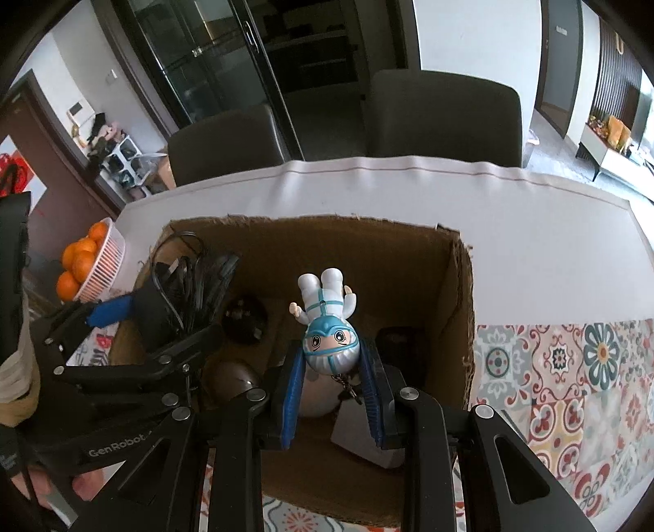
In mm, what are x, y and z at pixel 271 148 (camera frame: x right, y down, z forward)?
(-123, -274, 458)

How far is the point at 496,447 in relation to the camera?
0.048 metres

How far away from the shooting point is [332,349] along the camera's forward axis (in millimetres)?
103

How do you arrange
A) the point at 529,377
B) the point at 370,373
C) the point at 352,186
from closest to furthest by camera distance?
1. the point at 370,373
2. the point at 529,377
3. the point at 352,186

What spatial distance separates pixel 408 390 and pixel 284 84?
3.356 meters

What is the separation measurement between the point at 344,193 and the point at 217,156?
0.353 m

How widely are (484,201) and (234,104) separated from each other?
1465mm

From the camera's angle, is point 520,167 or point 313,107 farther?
point 313,107

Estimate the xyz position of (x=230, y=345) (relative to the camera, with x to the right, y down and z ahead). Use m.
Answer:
(-0.116, 0.073, 0.269)

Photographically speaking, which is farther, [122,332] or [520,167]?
[520,167]

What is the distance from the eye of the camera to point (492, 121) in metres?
0.384

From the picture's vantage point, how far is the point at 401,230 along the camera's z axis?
130 millimetres

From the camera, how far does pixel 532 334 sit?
211 mm

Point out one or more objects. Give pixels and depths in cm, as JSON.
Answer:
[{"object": "cardboard box", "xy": [458, 295], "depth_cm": 12.1}, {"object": "figurine", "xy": [329, 327], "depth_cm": 10.6}]

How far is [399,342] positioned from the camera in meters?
0.216

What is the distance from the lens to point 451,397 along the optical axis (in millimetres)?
104

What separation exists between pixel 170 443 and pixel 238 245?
0.519 feet

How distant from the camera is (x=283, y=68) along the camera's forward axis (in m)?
2.123
